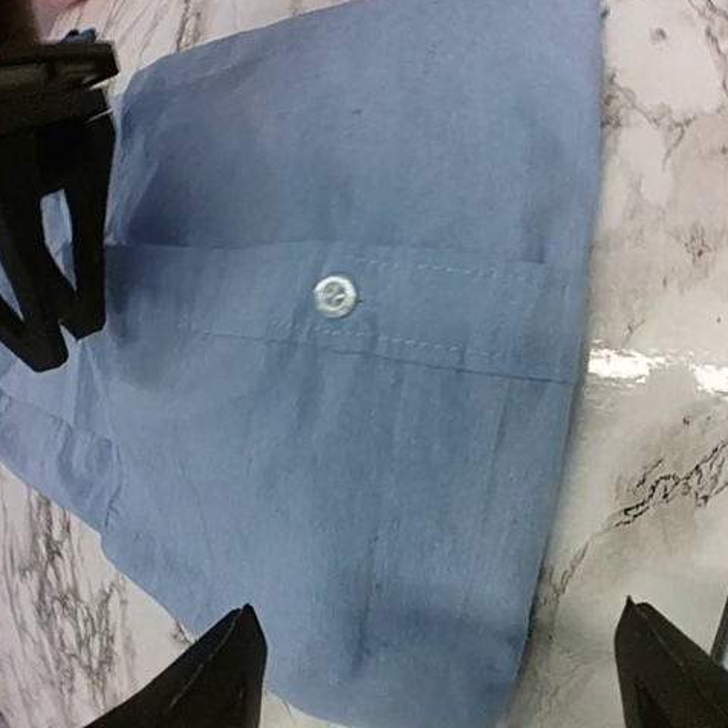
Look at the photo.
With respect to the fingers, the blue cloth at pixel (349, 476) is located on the left.
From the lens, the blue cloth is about 149 mm away.
